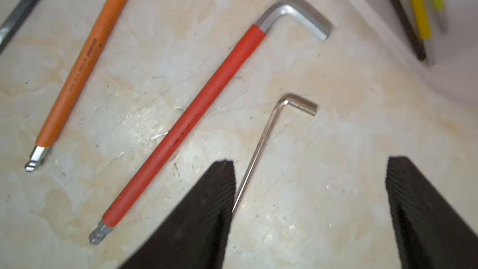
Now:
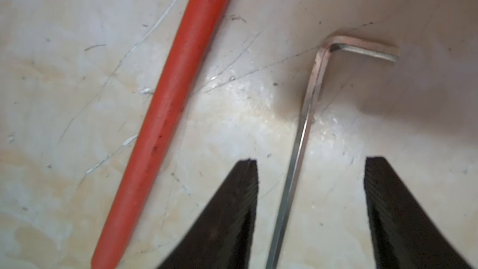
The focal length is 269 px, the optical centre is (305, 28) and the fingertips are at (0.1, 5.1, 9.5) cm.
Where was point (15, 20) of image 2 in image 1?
[119, 53]
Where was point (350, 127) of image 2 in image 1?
[286, 150]
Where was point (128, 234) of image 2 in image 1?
[131, 203]
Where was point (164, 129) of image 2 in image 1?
[186, 129]
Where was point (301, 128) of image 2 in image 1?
[259, 146]
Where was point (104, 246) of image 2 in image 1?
[113, 208]
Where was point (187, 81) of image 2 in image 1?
[207, 105]
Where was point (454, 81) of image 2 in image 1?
[342, 133]
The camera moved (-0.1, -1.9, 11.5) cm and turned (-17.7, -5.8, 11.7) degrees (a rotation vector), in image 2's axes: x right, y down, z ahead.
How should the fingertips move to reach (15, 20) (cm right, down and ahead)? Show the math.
In image 1: (119, 53)
Lens distortion: small
With the camera's turn undone = (119, 53) rotated by (17.7, 5.8, -11.7) degrees = (157, 3)
Disparity in x = 157 - 15 = 142 px
Pixels from centre = 157 - 305 = -148 px
Depth = (focal length * move right - pixels from centre * move ahead) / disparity = (269 * (-0.1) - (-148) * 11.5) / 142 = (-26.9 - (-1702)) / 142 = 1675.1 / 142 = 11.8 cm
Right of the camera = (x - centre x) * depth / focal length = (15 - 305) * 11.8 / 269 = -12.7 cm
Down from the camera = (y - centre y) * depth / focal length = (20 - 28) * 11.8 / 269 = -0.4 cm
From the fingertips = (right, down, depth) - fingertips = (-12.7, -0.4, 11.8) - (0.1, 5.1, 9.5) = (-12.8, -5.5, 2.3) cm
Between the fingers? no
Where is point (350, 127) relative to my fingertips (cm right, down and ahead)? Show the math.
In image 1: (286, 150)
Lens distortion: small, but non-square pixels can throw off triangulation
Estimated depth ≈ 11.8 cm
Right of the camera ≈ 2.0 cm
Down from the camera ≈ 4.0 cm
From the fingertips = (right, down, depth) - fingertips = (2.0, 4.0, 11.8) - (0.1, 5.1, 9.5) = (1.9, -1.1, 2.3) cm
Between the fingers? no
